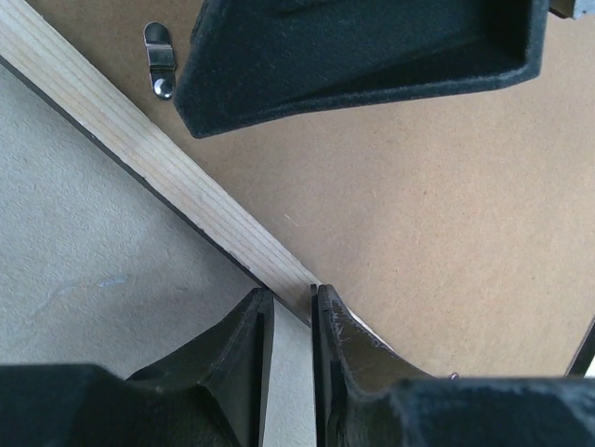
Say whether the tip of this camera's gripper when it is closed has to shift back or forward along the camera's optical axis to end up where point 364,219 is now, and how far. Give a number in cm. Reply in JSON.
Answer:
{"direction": "forward", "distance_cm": 2.3}

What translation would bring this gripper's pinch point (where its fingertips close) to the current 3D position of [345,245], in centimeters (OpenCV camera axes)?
(2.2, -1.7, 2.0)

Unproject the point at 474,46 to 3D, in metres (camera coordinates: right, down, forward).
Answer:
(0.036, -0.036, 0.080)

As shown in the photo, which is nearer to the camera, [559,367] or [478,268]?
[478,268]

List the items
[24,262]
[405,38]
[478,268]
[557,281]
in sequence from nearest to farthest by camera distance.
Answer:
[405,38]
[24,262]
[478,268]
[557,281]

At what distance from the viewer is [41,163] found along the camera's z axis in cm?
12.4

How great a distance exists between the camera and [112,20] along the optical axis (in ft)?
0.397

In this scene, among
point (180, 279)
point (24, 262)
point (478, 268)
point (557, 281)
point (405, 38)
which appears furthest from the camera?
point (557, 281)

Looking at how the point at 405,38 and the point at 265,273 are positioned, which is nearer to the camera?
the point at 405,38

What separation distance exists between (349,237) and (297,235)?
0.024m

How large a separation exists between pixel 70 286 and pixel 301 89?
0.098 metres

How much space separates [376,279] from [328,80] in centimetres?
10.9

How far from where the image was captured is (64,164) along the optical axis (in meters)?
0.126

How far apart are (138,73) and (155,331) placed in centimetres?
8.7

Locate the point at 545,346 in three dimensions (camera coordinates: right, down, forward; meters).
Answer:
(0.158, 0.079, 0.245)

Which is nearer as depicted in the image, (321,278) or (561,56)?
(321,278)

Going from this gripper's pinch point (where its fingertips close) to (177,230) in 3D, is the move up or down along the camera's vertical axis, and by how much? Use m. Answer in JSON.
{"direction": "up", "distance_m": 0.024}

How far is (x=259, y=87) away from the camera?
9.0 centimetres

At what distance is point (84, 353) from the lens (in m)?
0.134

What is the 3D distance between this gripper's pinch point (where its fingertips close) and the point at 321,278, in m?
0.019

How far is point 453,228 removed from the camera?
0.197 m

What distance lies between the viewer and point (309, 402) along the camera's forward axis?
0.580 ft

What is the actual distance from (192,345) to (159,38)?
0.094 meters

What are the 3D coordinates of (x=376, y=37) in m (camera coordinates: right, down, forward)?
(0.016, -0.038, 0.081)

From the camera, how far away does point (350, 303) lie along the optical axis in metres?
0.172

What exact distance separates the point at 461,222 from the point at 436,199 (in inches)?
0.86

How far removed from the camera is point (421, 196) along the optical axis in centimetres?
18.5
